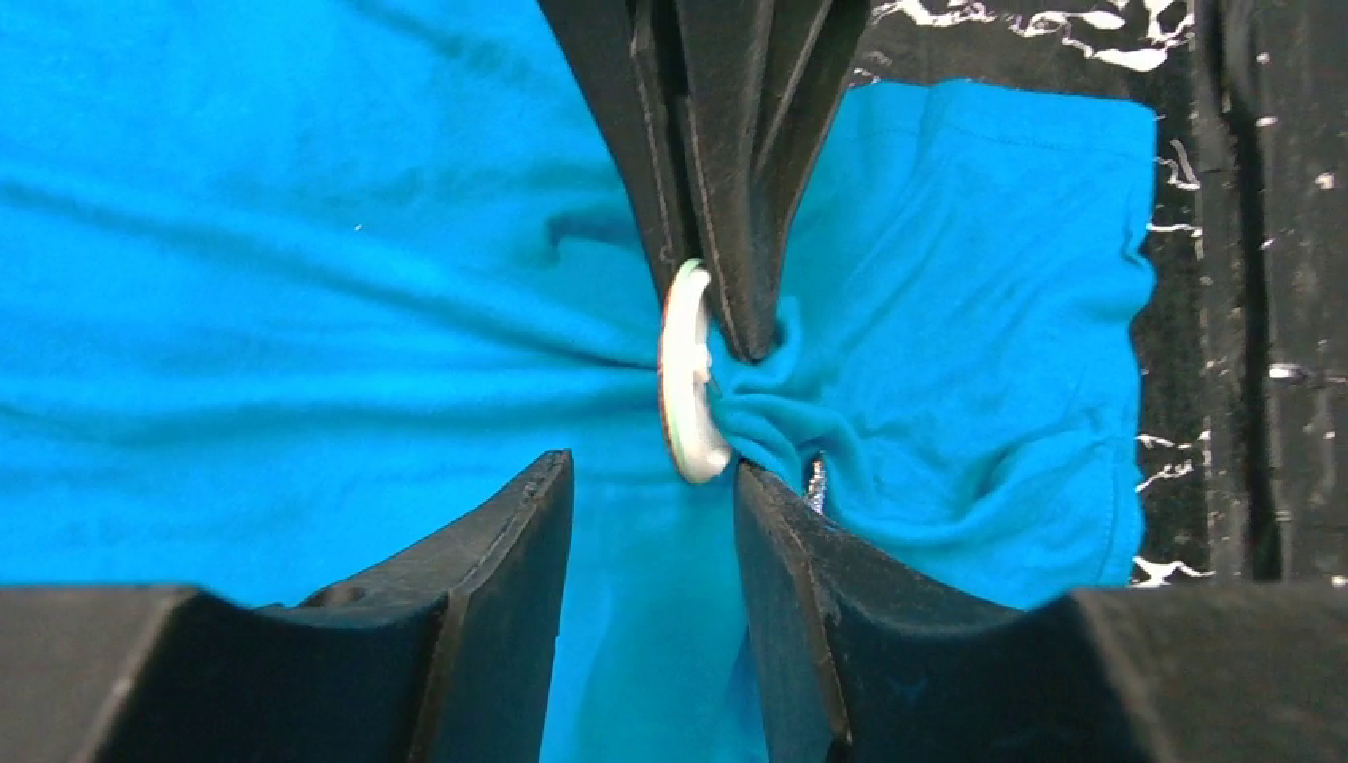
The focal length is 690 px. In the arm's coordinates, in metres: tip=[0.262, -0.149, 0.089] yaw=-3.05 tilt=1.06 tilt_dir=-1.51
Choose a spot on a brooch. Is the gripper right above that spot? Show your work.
Brooch: at (687, 374)
Going straight down, the gripper lands at: (650, 470)
Gap right in the image ≈ 0.005 m
Gap up in the image ≈ 0.014 m
Image right, in the arm's axes = (cos(yaw), sin(yaw)) = (cos(-3.05), sin(-3.05)) = (-0.996, -0.091)
Image up, in the arm's axes = (-sin(yaw), cos(yaw)) = (0.091, -0.996)
Move = gap right × image right + gap up × image up = 0.005 × (-0.996, -0.091) + 0.014 × (0.091, -0.996) = (-0.004, -0.014) m
New position = tip + move = (0.262, -0.149) + (-0.004, -0.014) = (0.258, -0.163) m
Distance to move = √((-0.004)² + (-0.014)²) = 0.015 m
Lined up (within 0.02 m)? 0.015 < 0.02, so yes
